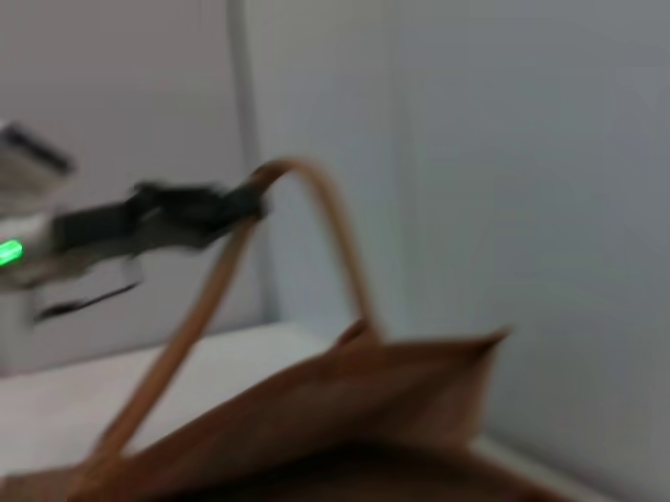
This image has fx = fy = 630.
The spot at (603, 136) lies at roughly 41.0 centimetres from the camera.
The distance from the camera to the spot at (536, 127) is 45.6 centimetres.
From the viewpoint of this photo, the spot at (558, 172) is 44.4 centimetres away.
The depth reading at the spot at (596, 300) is 43.2 centimetres.
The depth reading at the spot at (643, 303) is 40.3 centimetres.
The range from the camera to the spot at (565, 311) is 45.5 centimetres.
